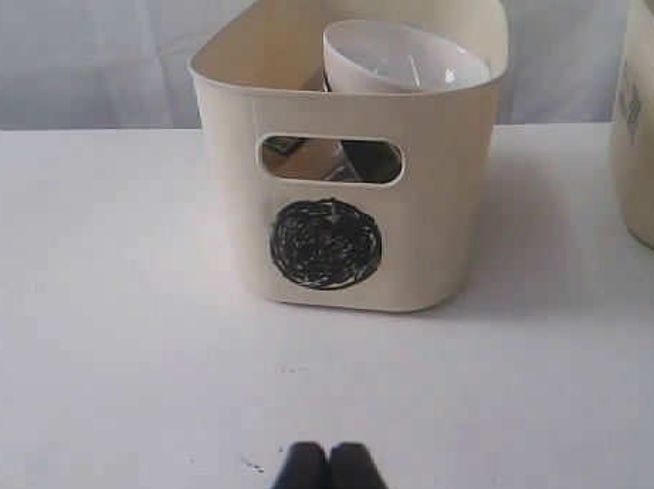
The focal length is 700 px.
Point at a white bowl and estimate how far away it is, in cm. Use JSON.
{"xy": [372, 55], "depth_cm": 47.9}
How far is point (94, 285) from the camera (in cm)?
47.5
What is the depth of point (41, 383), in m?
0.392
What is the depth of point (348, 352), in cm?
41.0
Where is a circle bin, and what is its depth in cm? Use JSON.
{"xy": [322, 243], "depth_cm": 40.5}
